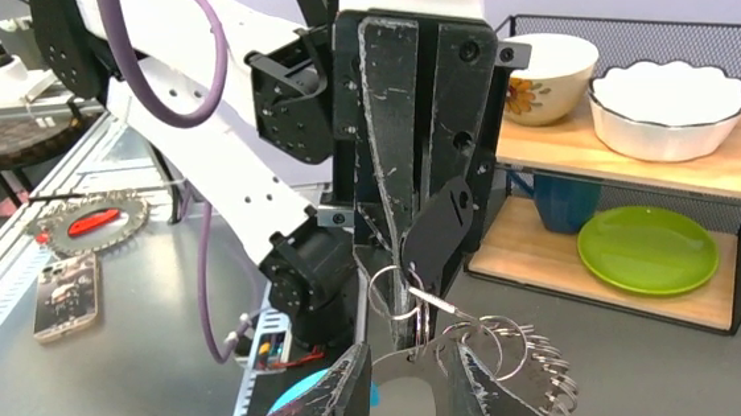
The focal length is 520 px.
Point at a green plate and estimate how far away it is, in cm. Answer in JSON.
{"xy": [641, 248], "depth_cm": 59.9}
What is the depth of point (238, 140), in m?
0.469
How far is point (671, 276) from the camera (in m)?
0.562
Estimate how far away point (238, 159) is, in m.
0.460
